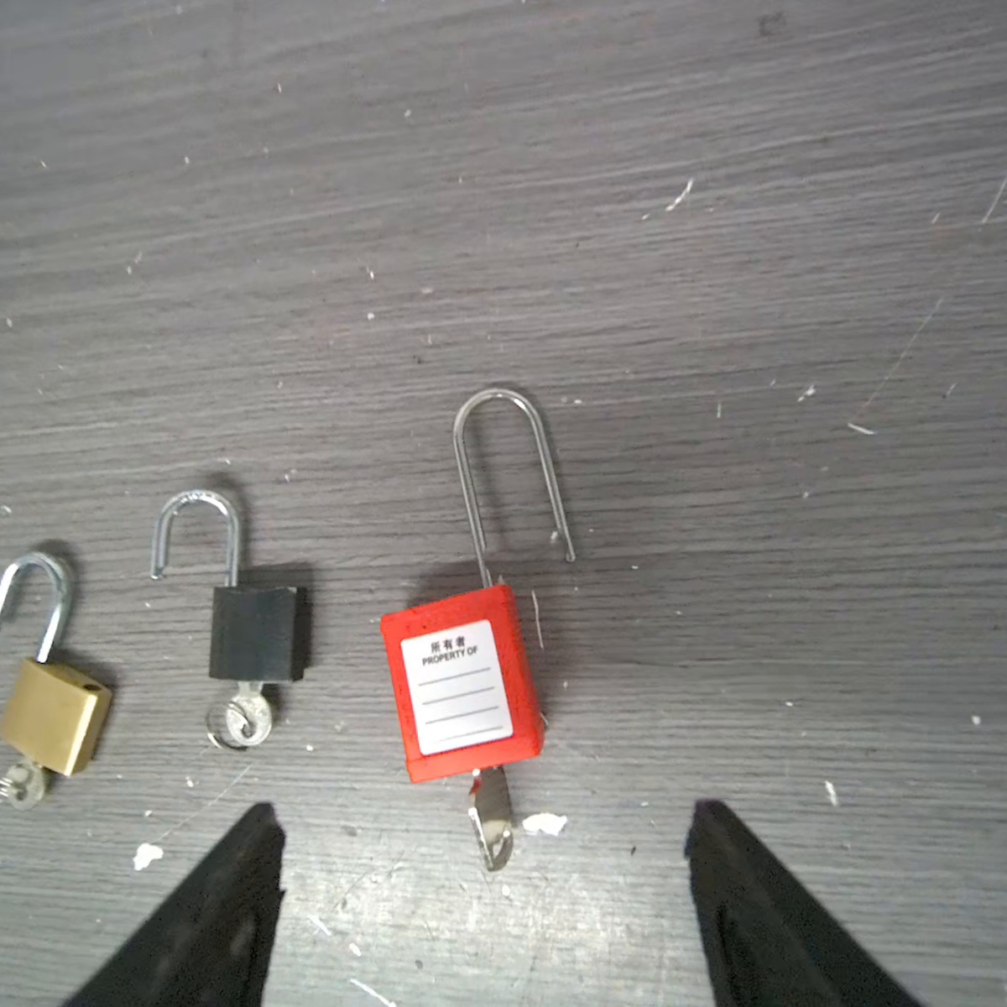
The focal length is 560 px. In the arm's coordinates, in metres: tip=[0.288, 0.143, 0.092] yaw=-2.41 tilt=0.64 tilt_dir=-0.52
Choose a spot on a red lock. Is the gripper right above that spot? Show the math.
Red lock: pixel (461, 685)
Spot straight below the gripper: (535, 738)
Offset right in the picture ≈ -0.021 m
Offset up in the picture ≈ 0.012 m
Picture right, in the arm's axes = (cos(yaw), sin(yaw)) = (cos(-2.41), sin(-2.41)) = (-0.744, -0.668)
Picture up, in the arm's axes = (-sin(yaw), cos(yaw)) = (0.668, -0.744)
Move = offset right × picture right + offset up × picture up = -0.021 × (-0.744, -0.668) + 0.012 × (0.668, -0.744) = (0.024, 0.005) m
New position = tip + move = (0.288, 0.143) + (0.024, 0.005) = (0.312, 0.148) m
Distance to move = √(0.024² + 0.005²) = 0.025 m
Lined up (within 0.02 m)? 0.025 ≥ 0.02, so no
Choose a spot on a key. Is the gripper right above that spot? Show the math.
Key: pixel (493, 825)
Spot straight below the gripper: (535, 738)
Offset right in the picture ≈ -0.015 m
Offset up in the picture ≈ -0.027 m
Picture right, in the arm's axes = (cos(yaw), sin(yaw)) = (cos(-2.41), sin(-2.41)) = (-0.744, -0.668)
Picture up, in the arm's axes = (-sin(yaw), cos(yaw)) = (0.668, -0.744)
Move = offset right × picture right + offset up × picture up = -0.015 × (-0.744, -0.668) + (-0.027) × (0.668, -0.744) = (-0.007, 0.030) m
New position = tip + move = (0.288, 0.143) + (-0.007, 0.030) = (0.281, 0.173) m
Distance to move = √((-0.007)² + 0.030²) = 0.031 m
Lined up (within 0.02 m)? 0.031 ≥ 0.02, so no
